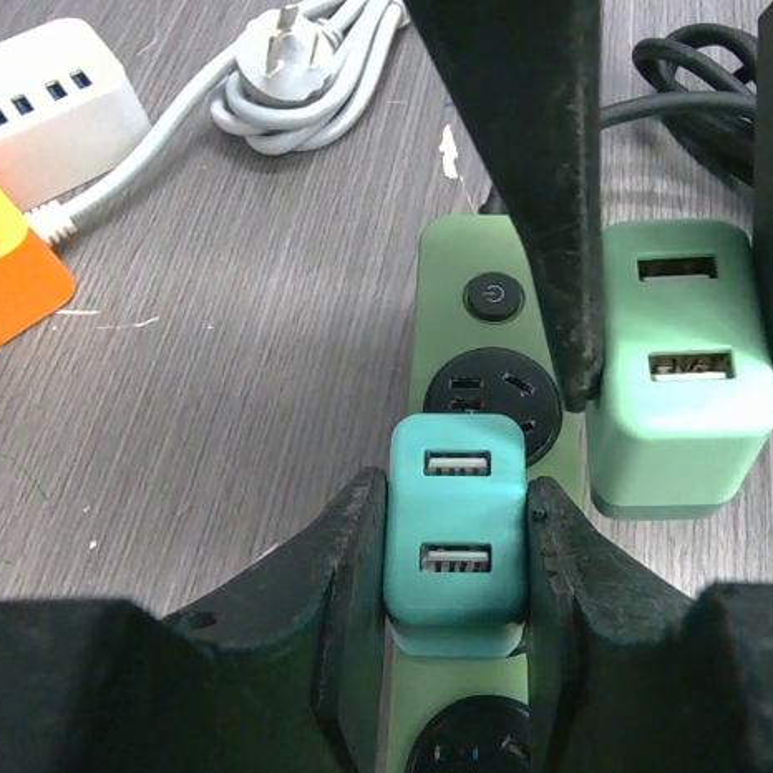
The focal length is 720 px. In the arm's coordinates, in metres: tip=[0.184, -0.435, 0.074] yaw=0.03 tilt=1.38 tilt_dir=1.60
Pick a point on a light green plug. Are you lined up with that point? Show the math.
Light green plug: pixel (684, 365)
Spot straight below the gripper: (453, 488)
Offset right in the image ≈ 0.036 m
Offset up in the image ≈ 0.001 m
Image right, in the arm's axes = (cos(yaw), sin(yaw)) = (cos(0.03), sin(0.03)) = (1.000, 0.030)
Image up, in the arm's axes = (-sin(yaw), cos(yaw)) = (-0.030, 1.000)
Move = offset right × image right + offset up × image up = 0.036 × (1.000, 0.030) + 0.001 × (-0.030, 1.000) = (0.036, 0.002) m
New position = tip + move = (0.184, -0.435) + (0.036, 0.002) = (0.220, -0.433) m
Distance to move = √(0.036² + 0.002²) = 0.036 m
Lined up (within 0.02 m)? 0.036 ≥ 0.02, so no
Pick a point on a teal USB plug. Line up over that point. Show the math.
Teal USB plug: pixel (455, 539)
Spot straight below the gripper: (453, 488)
Offset right in the image ≈ 0.001 m
Offset up in the image ≈ -0.018 m
Image right, in the arm's axes = (cos(yaw), sin(yaw)) = (cos(0.03), sin(0.03)) = (1.000, 0.030)
Image up, in the arm's axes = (-sin(yaw), cos(yaw)) = (-0.030, 1.000)
Move = offset right × image right + offset up × image up = 0.001 × (1.000, 0.030) + (-0.018) × (-0.030, 1.000) = (0.002, -0.018) m
New position = tip + move = (0.184, -0.435) + (0.002, -0.018) = (0.186, -0.453) m
Distance to move = √(0.002² + (-0.018)²) = 0.018 m
Lined up before the move (within 0.02 m)? 0.018 < 0.02, so yes
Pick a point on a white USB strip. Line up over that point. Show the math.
White USB strip: pixel (45, 100)
Spot straight below the gripper: (453, 488)
Offset right in the image ≈ -0.145 m
Offset up in the image ≈ 0.157 m
Image right, in the arm's axes = (cos(yaw), sin(yaw)) = (cos(0.03), sin(0.03)) = (1.000, 0.030)
Image up, in the arm's axes = (-sin(yaw), cos(yaw)) = (-0.030, 1.000)
Move = offset right × image right + offset up × image up = -0.145 × (1.000, 0.030) + 0.157 × (-0.030, 1.000) = (-0.150, 0.153) m
New position = tip + move = (0.184, -0.435) + (-0.150, 0.153) = (0.034, -0.282) m
Distance to move = √((-0.150)² + 0.153²) = 0.214 m
Lined up before the move (within 0.02 m)? 0.214 ≥ 0.02, so no
